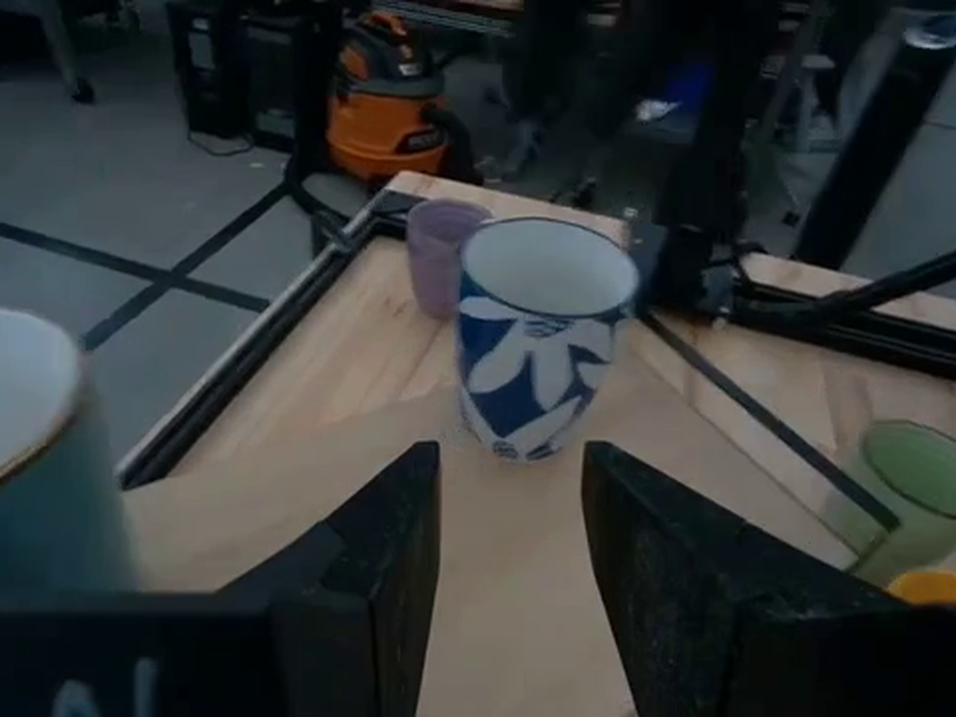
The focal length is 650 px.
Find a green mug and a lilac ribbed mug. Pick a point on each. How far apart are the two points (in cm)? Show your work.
Green mug: at (913, 467), depth ~ 44.4 cm
Lilac ribbed mug: at (445, 220), depth ~ 66.4 cm
Gap across the image ~ 39.8 cm
Depth gap = 66.4 - 44.4 = 22.0 cm
Straight-line distance = sqrt(gap across the image**2 + depth gap**2) = sqrt(39.8**2 + 22.0**2) = 45.5 cm
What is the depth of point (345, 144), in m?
2.829
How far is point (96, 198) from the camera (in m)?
2.640
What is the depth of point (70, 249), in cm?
233.3
